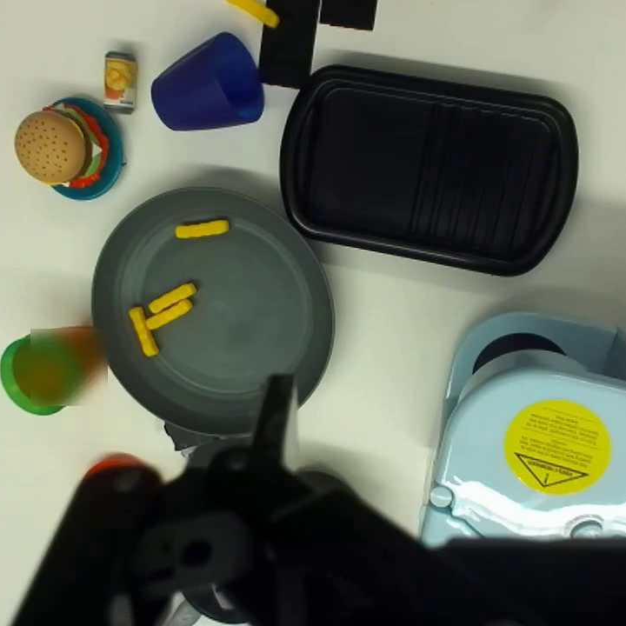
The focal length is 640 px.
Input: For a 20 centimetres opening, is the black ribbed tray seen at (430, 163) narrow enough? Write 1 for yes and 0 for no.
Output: 1
